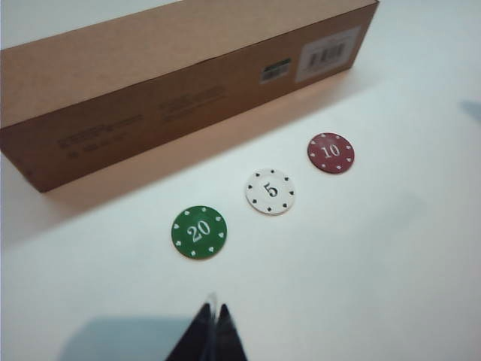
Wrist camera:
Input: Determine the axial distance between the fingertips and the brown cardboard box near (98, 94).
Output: Approx. 13.8 cm
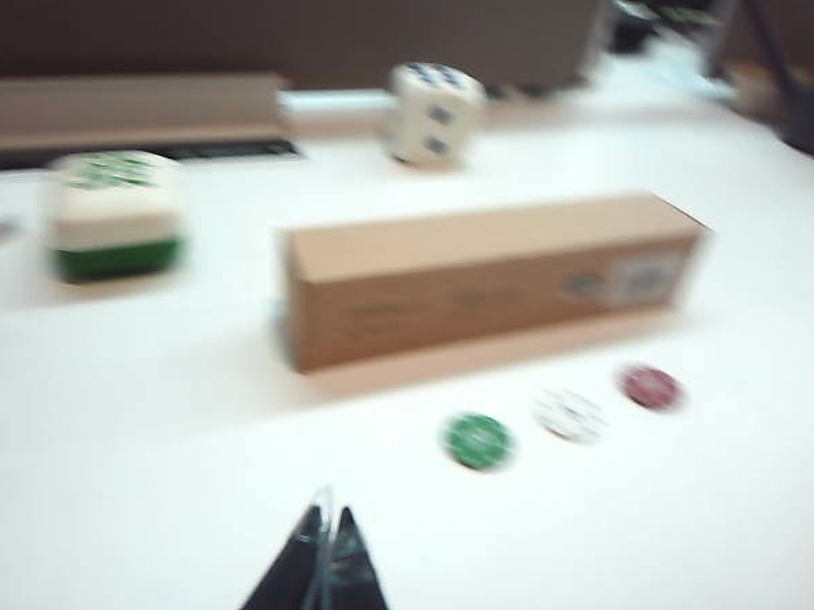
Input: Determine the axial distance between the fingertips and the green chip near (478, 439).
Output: Approx. 19.5 cm
